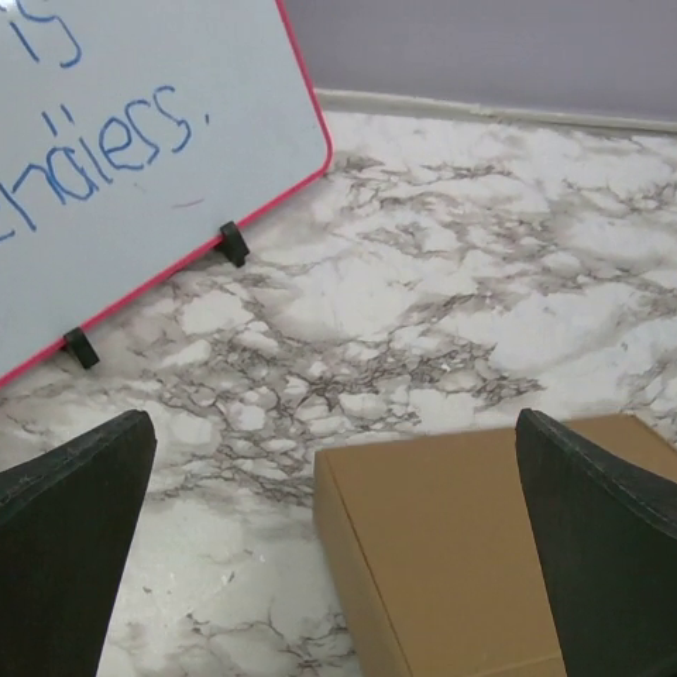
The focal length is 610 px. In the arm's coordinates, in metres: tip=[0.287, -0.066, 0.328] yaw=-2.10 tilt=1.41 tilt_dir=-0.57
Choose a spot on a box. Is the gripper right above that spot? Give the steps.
Box: at (421, 511)
Where the gripper would land: (261, 602)
Offset right in the image ≈ 0.085 m
Offset up in the image ≈ 0.039 m
Image right, in the arm's axes = (cos(yaw), sin(yaw)) = (cos(-2.10), sin(-2.10)) = (-0.505, -0.863)
Image up, in the arm's axes = (-sin(yaw), cos(yaw)) = (0.863, -0.505)
Move = offset right * image right + offset up * image up = 0.085 * (-0.505, -0.863) + 0.039 * (0.863, -0.505) = (-0.009, -0.093) m
Goal = tip + move = (0.287, -0.066) + (-0.009, -0.093) = (0.278, -0.159) m
Distance to move = sqrt((-0.009)^2 + (-0.093)^2) = 0.093 m
Lined up (within 0.02 m)? 0.093 >= 0.02, so no
